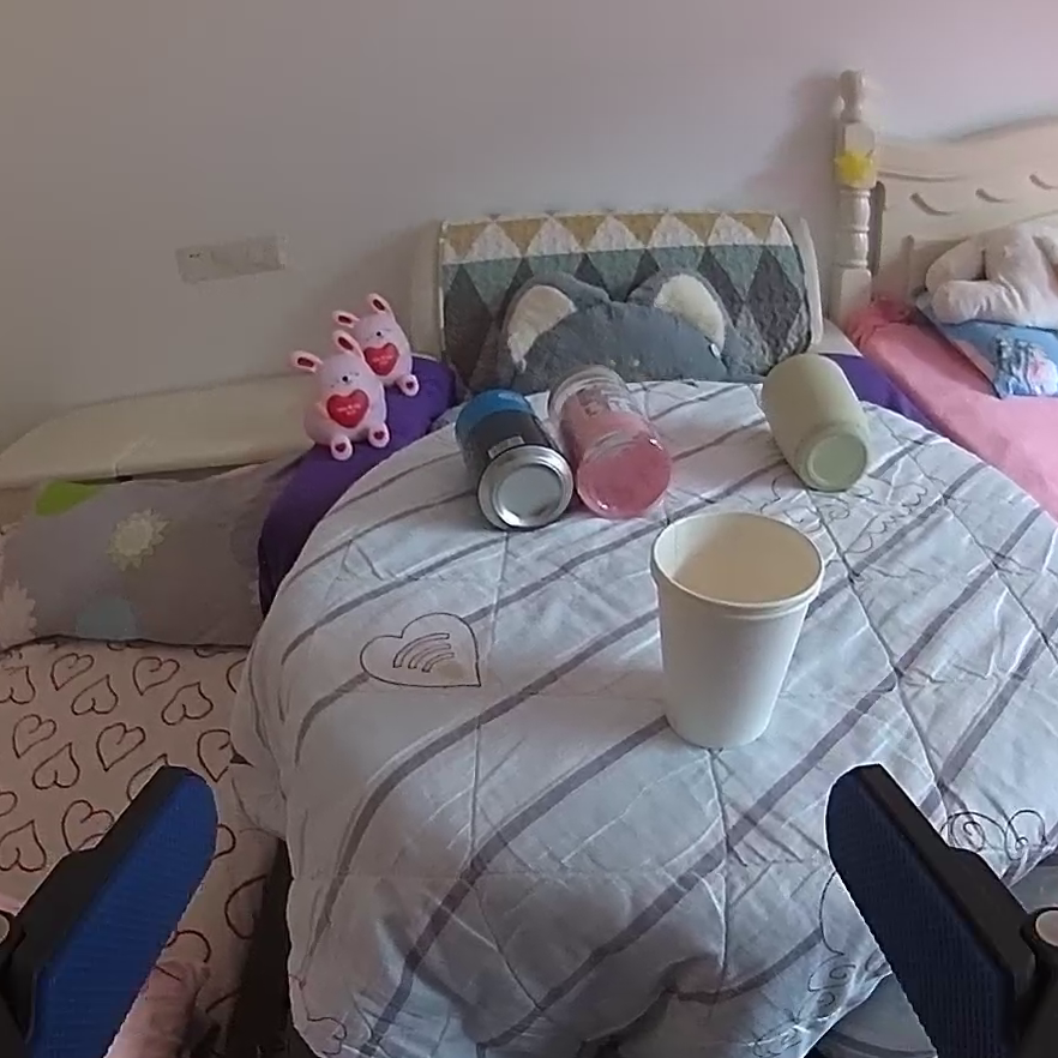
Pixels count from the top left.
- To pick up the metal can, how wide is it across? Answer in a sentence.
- It measures about 5.9 centimeters.
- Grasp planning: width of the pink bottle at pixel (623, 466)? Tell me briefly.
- Something like 6.2 centimeters.
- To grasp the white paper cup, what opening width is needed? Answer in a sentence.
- It's about 5.9 centimeters across.
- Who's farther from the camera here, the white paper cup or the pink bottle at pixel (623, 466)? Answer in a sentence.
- The pink bottle, it's more distant.
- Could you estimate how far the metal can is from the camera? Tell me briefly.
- Depth: 48.5 centimeters.
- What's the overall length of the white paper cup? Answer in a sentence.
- I'd put the white paper cup at 10.7 centimeters.
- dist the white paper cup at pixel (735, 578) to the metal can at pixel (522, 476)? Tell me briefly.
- Just about 20.0 centimeters.
